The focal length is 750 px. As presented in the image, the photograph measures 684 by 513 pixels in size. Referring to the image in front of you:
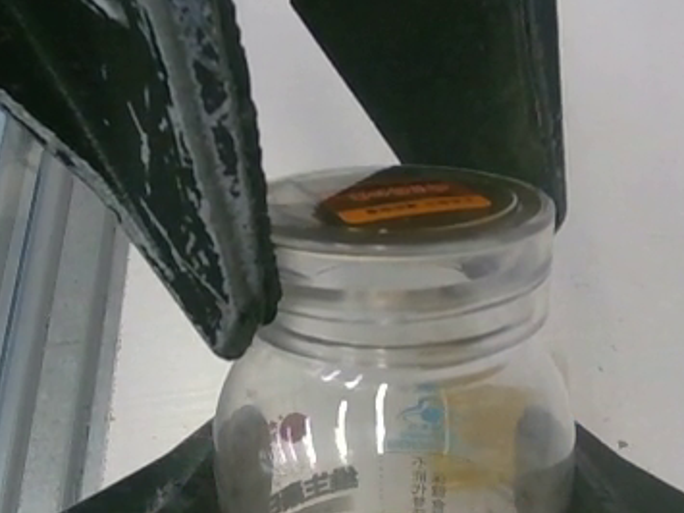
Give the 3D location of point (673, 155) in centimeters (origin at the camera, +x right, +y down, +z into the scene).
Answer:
(16.9, -5.2, 37.5)

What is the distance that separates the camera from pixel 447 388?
0.08m

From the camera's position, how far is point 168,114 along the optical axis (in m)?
0.08

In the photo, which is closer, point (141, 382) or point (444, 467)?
point (444, 467)

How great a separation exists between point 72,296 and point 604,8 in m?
0.34

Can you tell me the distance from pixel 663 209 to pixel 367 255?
1.052 ft

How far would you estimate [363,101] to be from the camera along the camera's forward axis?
130 millimetres

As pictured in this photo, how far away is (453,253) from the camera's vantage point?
7.9 cm

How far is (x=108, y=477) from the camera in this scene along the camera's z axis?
34.1 cm

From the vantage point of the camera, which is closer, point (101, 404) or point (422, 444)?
point (422, 444)

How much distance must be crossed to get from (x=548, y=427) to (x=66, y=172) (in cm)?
40.2

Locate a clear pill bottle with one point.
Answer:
(395, 494)

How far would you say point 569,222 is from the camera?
365 millimetres

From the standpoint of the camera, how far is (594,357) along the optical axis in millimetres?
326

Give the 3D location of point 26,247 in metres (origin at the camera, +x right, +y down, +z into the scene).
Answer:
(-0.171, -0.004, 0.423)

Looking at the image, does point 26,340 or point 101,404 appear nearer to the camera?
point 101,404

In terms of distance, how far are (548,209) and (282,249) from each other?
0.03 m

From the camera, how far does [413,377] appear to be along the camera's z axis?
8.4 cm
